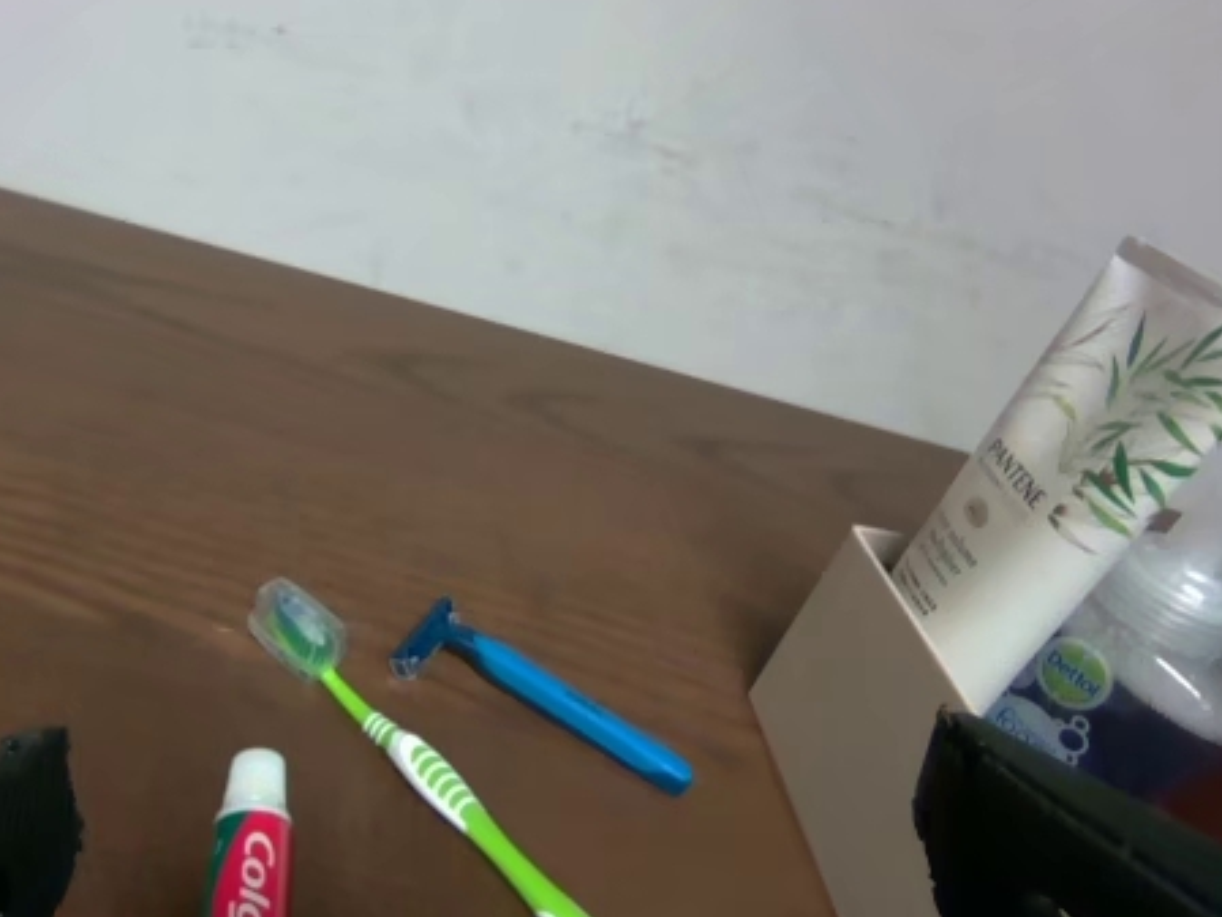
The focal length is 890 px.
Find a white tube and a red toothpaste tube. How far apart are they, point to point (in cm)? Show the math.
White tube: at (1166, 355), depth ≈ 23.5 cm
Red toothpaste tube: at (251, 828), depth ≈ 23.9 cm
Offset in the image plane ≈ 27.8 cm
Depth offset = 23.9 - 23.5 = 0.4 cm
Straight-line distance = √(offset in the image plane² + depth offset²) = √(27.8² + 0.4²) = 27.8 cm
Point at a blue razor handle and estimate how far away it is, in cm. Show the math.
Position in the image: (542, 692)
Edge pixels: (452, 632), (690, 785)
Size in the image = √((690 - 452)² + (785 - 632)²) = 283 px
Physical size ≈ 10.1 cm
Depth = focal length × physical size / size in the image = 890 × 10.1 / 283 = 31.8 cm
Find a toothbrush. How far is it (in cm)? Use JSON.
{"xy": [295, 627], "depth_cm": 31.5}
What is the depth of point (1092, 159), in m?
0.543
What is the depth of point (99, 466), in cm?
38.2
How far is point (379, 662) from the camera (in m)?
0.331
